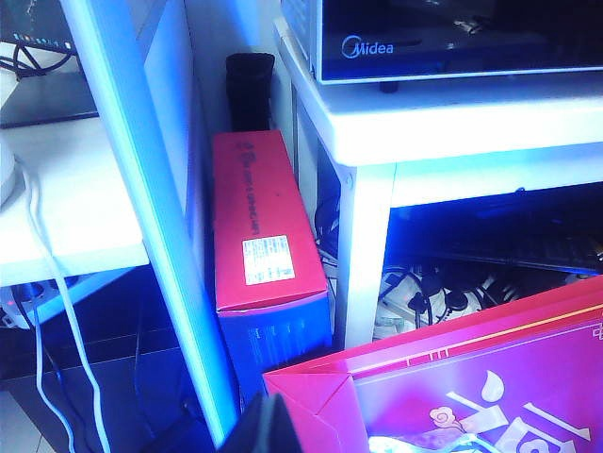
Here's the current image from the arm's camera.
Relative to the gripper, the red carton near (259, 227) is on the left.
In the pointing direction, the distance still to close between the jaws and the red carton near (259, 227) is 36 cm.
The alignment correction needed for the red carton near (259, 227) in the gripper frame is 5 cm left and 15 cm down.
